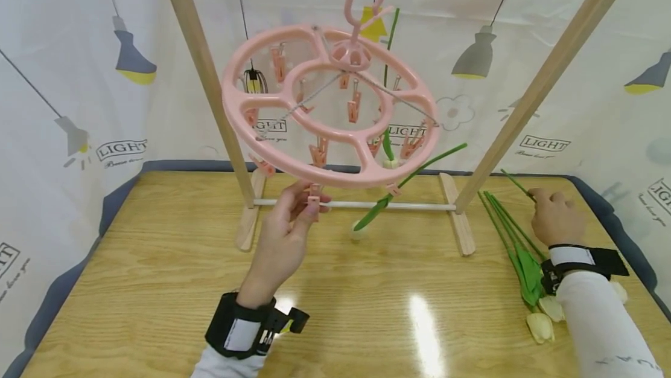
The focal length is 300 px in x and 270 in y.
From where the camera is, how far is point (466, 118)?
589mm

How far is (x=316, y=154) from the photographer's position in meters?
0.419

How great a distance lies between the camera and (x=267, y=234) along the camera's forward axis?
333mm

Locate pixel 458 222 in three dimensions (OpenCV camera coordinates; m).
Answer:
(0.248, 0.075, 0.600)

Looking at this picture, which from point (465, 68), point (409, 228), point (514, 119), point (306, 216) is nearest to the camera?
point (306, 216)

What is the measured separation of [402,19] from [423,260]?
45.4 cm

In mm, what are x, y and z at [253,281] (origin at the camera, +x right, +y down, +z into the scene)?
(-86, 108, 326)

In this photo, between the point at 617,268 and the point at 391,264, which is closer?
the point at 617,268

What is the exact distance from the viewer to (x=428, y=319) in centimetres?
48.9

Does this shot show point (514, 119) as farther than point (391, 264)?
No

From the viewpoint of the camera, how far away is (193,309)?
0.501 metres

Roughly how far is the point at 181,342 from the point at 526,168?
2.508ft

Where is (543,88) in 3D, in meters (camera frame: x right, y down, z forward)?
(0.263, -0.141, 0.369)

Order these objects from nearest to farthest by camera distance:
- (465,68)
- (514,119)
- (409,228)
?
(514,119) < (465,68) < (409,228)

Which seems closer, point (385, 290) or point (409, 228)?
point (385, 290)

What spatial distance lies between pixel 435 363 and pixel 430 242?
22.2cm

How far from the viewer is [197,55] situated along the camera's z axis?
348 mm

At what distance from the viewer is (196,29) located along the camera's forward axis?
335 mm

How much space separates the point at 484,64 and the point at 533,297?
0.442 meters

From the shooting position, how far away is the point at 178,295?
1.697ft

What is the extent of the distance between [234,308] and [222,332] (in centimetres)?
2.8

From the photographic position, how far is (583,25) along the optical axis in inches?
11.86

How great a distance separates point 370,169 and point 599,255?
0.350m
